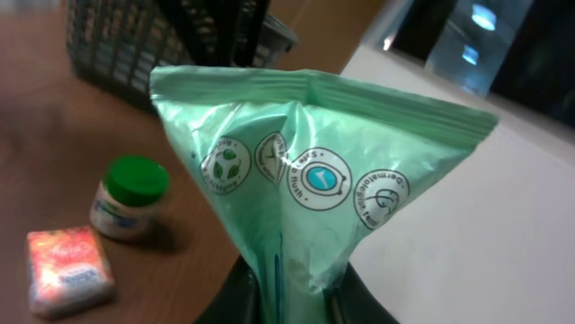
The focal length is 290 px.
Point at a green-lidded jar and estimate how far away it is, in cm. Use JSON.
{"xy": [132, 189], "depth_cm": 31.7}
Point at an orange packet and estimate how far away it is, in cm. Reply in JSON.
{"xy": [70, 274], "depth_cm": 26.9}
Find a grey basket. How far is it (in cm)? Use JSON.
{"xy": [122, 40], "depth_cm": 52.2}
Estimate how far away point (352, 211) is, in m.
0.07
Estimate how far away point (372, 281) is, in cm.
49.2
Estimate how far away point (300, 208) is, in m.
0.07
